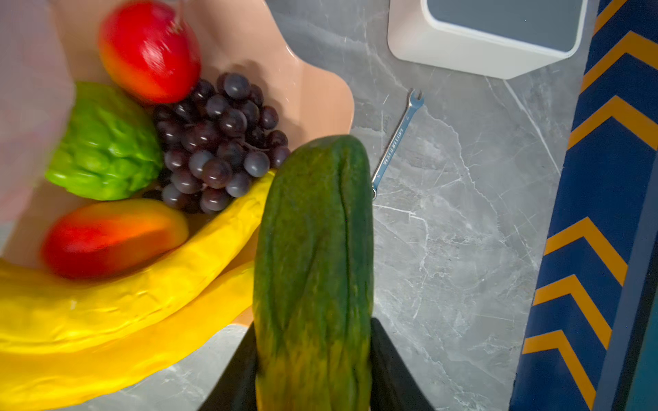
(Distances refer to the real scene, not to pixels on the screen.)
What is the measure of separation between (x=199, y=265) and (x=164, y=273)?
0.019 meters

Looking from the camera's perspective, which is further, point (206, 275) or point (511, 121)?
point (511, 121)

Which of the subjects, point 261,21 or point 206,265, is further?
point 261,21

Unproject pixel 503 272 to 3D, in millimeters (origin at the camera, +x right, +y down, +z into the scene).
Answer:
(250, 95, 316)

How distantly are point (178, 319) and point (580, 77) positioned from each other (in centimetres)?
51.9

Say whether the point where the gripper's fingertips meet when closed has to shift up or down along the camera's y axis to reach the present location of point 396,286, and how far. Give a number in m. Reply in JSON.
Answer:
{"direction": "down", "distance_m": 0.050}

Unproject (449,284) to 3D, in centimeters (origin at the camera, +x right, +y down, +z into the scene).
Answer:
(16.7, 10.4, 30.0)

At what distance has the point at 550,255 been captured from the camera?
0.377m

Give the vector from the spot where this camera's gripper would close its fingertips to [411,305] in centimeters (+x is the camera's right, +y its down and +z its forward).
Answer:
(11.4, 7.5, 19.6)

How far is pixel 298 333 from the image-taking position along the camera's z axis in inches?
2.71

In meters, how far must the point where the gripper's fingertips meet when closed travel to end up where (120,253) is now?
0.138

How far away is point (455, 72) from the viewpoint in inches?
10.56

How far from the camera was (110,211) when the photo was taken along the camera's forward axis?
0.150 meters

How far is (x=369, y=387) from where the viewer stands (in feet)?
0.221

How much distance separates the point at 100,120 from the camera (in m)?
0.133

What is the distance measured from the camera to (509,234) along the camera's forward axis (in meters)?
0.311

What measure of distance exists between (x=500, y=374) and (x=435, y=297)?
0.564ft

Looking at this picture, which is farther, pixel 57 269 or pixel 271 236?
pixel 57 269

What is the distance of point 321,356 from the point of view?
67 mm

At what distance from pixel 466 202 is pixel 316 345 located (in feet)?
0.958

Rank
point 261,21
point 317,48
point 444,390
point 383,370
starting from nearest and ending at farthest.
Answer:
point 383,370
point 261,21
point 317,48
point 444,390

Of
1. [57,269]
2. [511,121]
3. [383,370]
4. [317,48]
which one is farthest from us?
[511,121]

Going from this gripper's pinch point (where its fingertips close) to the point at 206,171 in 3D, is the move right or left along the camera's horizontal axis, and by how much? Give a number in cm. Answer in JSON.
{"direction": "left", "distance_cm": 7.2}

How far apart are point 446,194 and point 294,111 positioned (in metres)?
0.205

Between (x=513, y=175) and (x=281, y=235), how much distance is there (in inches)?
13.80

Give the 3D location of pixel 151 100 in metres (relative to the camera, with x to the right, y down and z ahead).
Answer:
(-0.113, -0.061, 0.154)

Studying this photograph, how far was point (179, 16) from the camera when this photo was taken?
0.126 metres
